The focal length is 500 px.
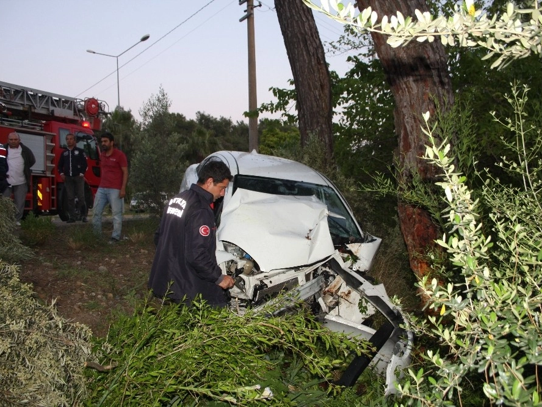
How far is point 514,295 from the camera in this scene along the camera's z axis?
61.2 inches

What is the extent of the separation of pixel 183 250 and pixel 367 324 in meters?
2.24

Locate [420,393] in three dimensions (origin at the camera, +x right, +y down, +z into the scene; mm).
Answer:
(503, 641, 1660)

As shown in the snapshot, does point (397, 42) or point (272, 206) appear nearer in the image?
point (397, 42)

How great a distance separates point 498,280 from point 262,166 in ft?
13.6

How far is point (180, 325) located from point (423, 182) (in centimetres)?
286

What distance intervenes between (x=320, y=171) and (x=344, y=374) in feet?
16.8

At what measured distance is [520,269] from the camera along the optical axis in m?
2.03

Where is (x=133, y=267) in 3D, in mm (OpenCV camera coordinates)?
(-2065, 957, 7469)

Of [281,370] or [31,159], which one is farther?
[31,159]

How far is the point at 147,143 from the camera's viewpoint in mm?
11296

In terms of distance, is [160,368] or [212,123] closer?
[160,368]

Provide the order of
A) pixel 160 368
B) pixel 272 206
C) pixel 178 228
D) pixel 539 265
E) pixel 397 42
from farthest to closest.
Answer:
pixel 272 206 > pixel 178 228 > pixel 160 368 > pixel 539 265 > pixel 397 42

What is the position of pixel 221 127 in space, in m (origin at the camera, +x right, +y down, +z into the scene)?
(-5.46, -8.46, 55.20)

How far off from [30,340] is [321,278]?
297 centimetres

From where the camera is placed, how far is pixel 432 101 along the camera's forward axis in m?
4.68

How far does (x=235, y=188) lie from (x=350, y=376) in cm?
260

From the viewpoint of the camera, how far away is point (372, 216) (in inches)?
340

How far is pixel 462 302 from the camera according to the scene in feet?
5.18

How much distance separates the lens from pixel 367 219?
8541mm

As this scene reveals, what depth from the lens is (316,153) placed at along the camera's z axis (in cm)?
881

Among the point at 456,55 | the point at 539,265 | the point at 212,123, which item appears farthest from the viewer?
the point at 212,123

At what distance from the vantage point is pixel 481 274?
1613 millimetres
